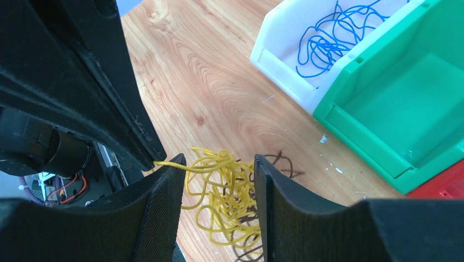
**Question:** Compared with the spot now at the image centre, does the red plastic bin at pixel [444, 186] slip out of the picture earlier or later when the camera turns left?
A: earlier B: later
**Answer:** A

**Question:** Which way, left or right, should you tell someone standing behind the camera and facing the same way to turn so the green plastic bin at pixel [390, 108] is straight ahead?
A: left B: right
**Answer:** B

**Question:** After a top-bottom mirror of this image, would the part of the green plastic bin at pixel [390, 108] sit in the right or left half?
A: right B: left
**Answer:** A

